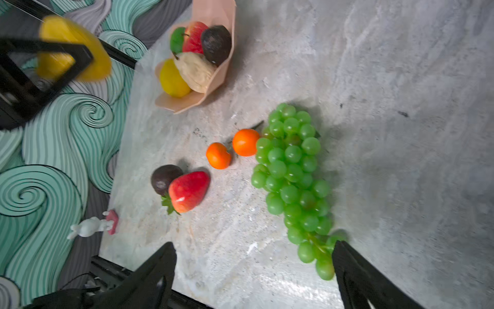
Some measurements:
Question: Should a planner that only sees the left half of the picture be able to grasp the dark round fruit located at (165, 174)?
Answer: yes

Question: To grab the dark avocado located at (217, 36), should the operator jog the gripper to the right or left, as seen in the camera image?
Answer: left

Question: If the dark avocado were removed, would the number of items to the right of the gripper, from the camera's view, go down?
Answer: no

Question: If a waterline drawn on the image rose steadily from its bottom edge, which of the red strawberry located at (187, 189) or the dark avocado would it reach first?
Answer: the red strawberry

